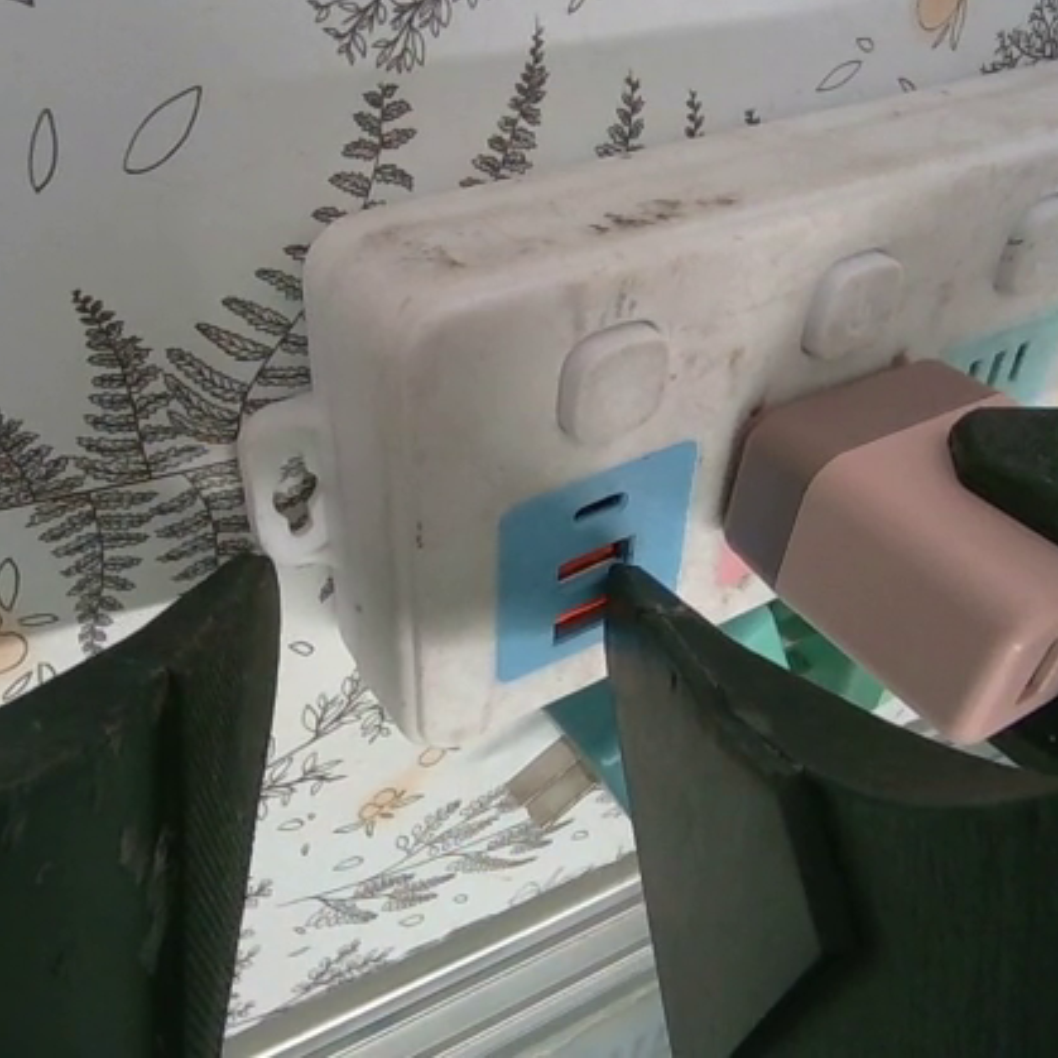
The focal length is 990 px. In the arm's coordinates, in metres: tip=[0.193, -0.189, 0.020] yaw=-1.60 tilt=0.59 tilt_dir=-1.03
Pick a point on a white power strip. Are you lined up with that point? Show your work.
White power strip: pixel (549, 352)
Spot straight below the gripper: (438, 578)
Error right in the picture ≈ 0.008 m
Error up in the picture ≈ 0.043 m
Picture right, in the arm's axes = (cos(yaw), sin(yaw)) = (cos(-1.60), sin(-1.60)) = (-0.029, -1.000)
Picture up, in the arm's axes = (-sin(yaw), cos(yaw)) = (1.000, -0.029)
Move = error right × picture right + error up × picture up = 0.008 × (-0.029, -1.000) + 0.043 × (1.000, -0.029) = (0.043, -0.009) m
Goal = tip + move = (0.193, -0.189) + (0.043, -0.009) = (0.236, -0.198) m
Length of the move = √(0.043² + (-0.009)²) = 0.044 m
Lined up (within 0.02 m)? 0.044 ≥ 0.02, so no
